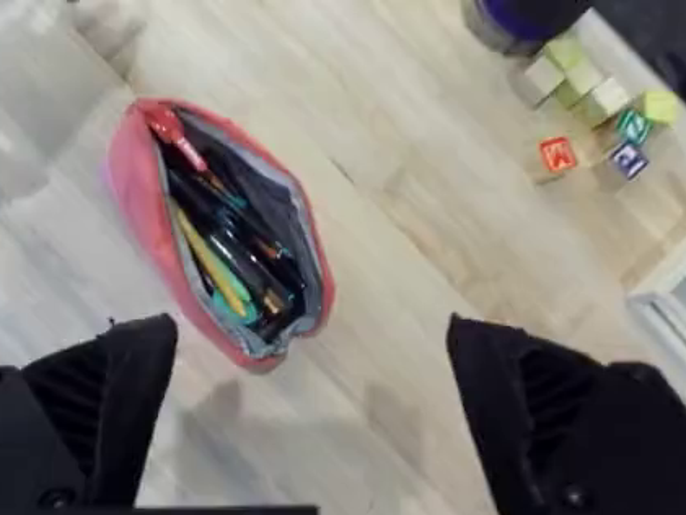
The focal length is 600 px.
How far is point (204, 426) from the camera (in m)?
0.480
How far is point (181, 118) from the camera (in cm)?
42.5
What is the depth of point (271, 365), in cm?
48.0
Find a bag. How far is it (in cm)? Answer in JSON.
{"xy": [215, 209], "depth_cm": 47.3}
